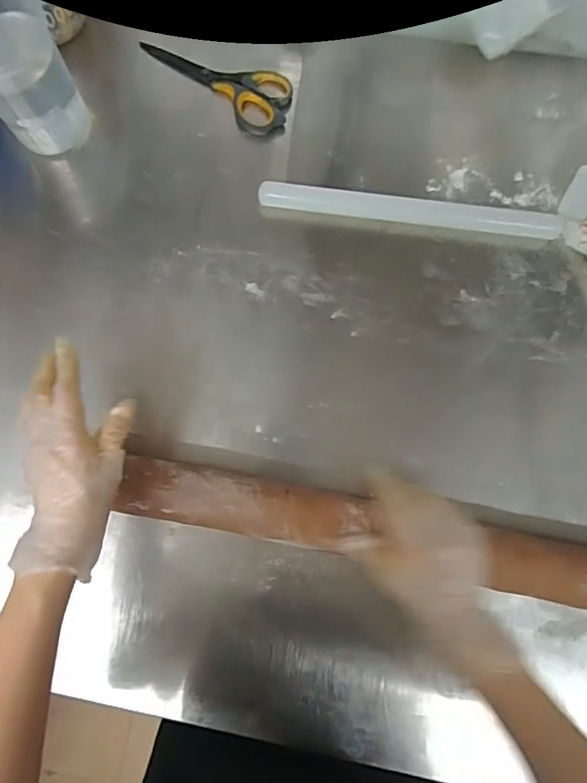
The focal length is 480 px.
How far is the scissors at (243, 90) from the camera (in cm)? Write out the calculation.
Edges: (140, 47), (289, 81)
Real size across the line of sight ≈ 17.9 cm
Apparent size = √((289 - 140)² + (81 - 47)²) = 153 px
Depth = focal length · real size / apparent size = 480 · 17.9 / 153 = 56.2 cm
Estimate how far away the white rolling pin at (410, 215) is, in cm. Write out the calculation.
Edges: (258, 194), (563, 229)
Real size across the line of sight ≈ 33.6 cm
Apparent size = √((563 - 258)² + (229 - 194)²) = 307 px
Depth = focal length · real size / apparent size = 480 · 33.6 / 307 = 52.5 cm
